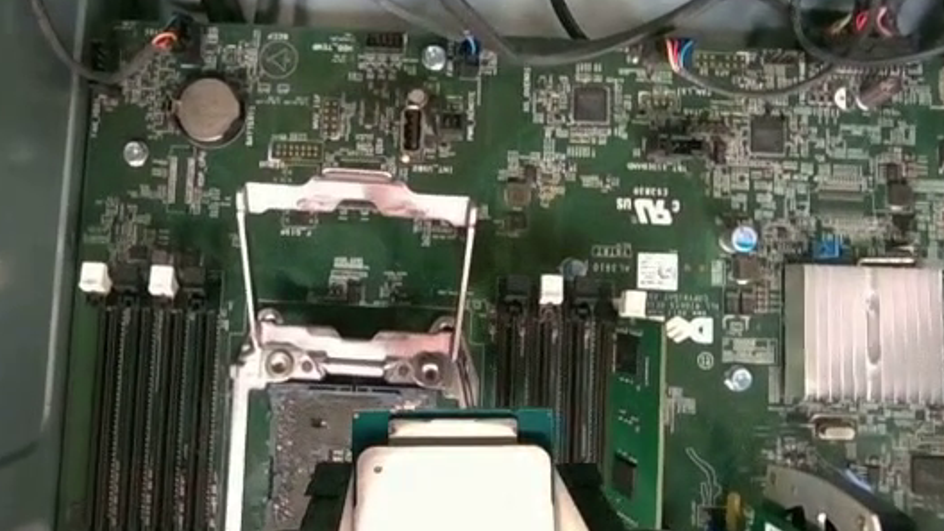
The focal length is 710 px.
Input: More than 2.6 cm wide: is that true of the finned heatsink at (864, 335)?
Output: yes
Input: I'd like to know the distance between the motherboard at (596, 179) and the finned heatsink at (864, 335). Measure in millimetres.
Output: 93 mm
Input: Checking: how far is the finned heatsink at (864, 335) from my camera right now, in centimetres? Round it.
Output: 21 cm
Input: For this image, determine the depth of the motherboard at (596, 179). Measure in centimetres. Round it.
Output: 23 cm
